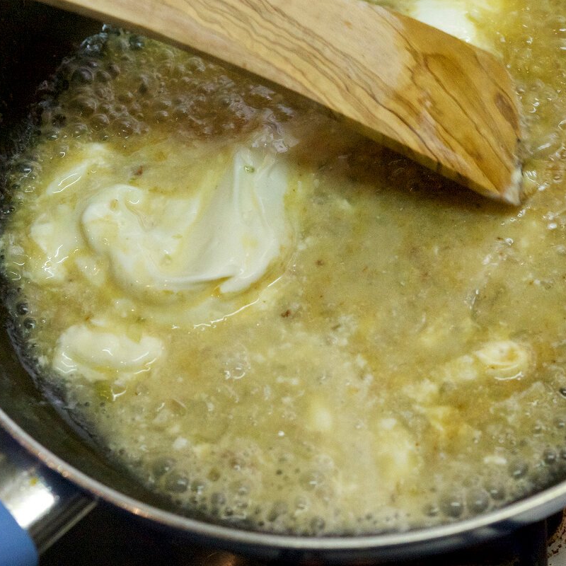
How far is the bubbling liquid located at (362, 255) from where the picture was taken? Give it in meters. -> approx. 0.327 meters
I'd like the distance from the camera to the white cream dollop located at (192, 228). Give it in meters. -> approx. 0.325 meters
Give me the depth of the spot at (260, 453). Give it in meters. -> approx. 0.303 meters
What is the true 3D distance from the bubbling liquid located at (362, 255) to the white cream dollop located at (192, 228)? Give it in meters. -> approx. 0.051 meters
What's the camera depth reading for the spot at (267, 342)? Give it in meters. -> approx. 0.316 meters
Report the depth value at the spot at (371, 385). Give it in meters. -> approx. 0.309 meters
